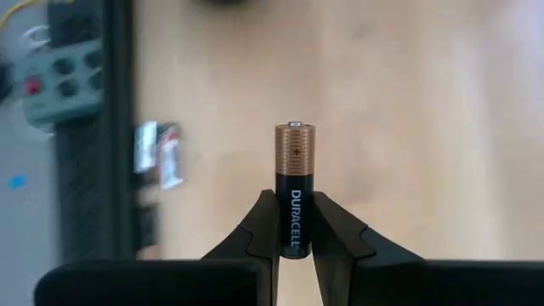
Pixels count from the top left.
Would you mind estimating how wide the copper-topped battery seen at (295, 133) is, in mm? 12 mm
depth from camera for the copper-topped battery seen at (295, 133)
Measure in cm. 8.2 cm
